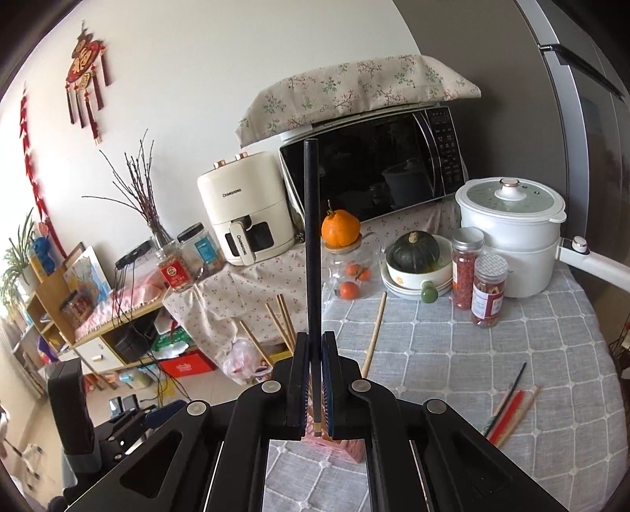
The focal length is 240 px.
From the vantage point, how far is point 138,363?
0.817 meters

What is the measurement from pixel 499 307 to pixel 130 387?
5.187 feet

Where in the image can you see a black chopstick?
(311, 244)

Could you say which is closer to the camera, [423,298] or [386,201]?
[423,298]

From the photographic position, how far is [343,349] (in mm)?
424

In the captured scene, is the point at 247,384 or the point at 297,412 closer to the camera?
the point at 297,412

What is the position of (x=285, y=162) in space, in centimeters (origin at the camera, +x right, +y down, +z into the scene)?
(-6.9, -25.1, 48.4)

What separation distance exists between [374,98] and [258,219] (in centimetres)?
41.2

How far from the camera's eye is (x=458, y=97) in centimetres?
37.7

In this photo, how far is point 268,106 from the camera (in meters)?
0.395

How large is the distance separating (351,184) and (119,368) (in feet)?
4.262

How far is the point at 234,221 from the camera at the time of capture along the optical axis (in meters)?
0.587

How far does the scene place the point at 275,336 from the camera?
69.1cm

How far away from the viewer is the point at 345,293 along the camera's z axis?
1.724ft

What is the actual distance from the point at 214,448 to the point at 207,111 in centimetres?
92.8

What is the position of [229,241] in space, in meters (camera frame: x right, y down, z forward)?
(-0.239, -0.098, 0.629)

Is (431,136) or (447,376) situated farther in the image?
(431,136)

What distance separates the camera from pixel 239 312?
68.4cm
